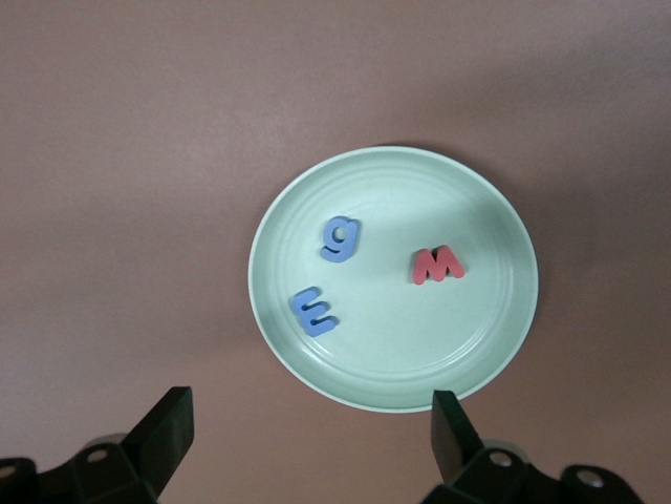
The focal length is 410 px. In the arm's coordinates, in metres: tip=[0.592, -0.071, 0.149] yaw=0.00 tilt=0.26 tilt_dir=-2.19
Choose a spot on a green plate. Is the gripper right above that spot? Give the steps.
Green plate: pixel (406, 340)
Where the gripper would land: (355, 280)
Error right in the image ≈ 0.039 m
Error up in the image ≈ -0.049 m
Image right, in the arm's axes = (cos(yaw), sin(yaw)) = (cos(0.00), sin(0.00)) = (1.000, 0.000)
Image up, in the arm's axes = (-sin(yaw), cos(yaw)) = (0.000, 1.000)
Move = error right * image right + error up * image up = 0.039 * (1.000, 0.000) + (-0.049) * (0.000, 1.000) = (0.039, -0.049) m
Target = tip + move = (0.592, -0.071) + (0.039, -0.049) = (0.631, -0.120) m
Distance to move = sqrt(0.039^2 + (-0.049)^2) = 0.063 m
Lined up (within 0.02 m)? 0.063 >= 0.02, so no
